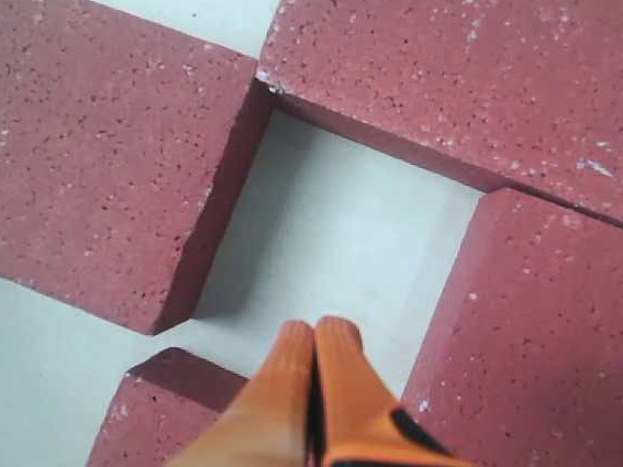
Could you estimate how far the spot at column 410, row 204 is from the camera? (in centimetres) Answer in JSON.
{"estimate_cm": 25.2}
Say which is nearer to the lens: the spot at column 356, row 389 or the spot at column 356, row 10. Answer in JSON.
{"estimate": "spot at column 356, row 389"}
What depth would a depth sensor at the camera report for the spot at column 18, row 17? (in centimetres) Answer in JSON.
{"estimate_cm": 22.0}
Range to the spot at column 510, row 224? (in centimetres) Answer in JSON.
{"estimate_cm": 19.8}
